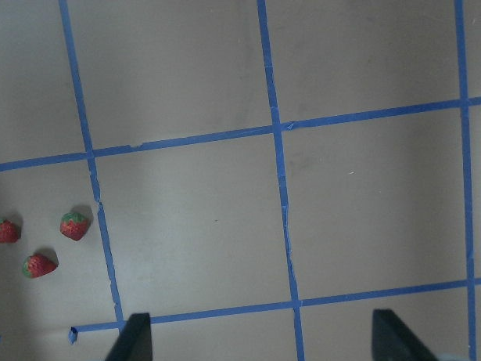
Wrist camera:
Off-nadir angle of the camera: 7°
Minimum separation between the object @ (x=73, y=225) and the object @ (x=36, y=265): 47 millimetres
